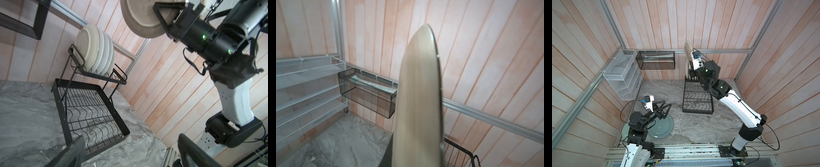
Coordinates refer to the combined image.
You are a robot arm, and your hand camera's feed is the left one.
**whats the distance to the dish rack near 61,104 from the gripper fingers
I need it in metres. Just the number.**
0.436

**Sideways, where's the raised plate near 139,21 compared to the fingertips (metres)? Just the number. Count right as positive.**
+0.026

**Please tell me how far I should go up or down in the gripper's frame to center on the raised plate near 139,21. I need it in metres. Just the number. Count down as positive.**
-0.120

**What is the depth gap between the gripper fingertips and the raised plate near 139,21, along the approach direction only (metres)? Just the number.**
0.240

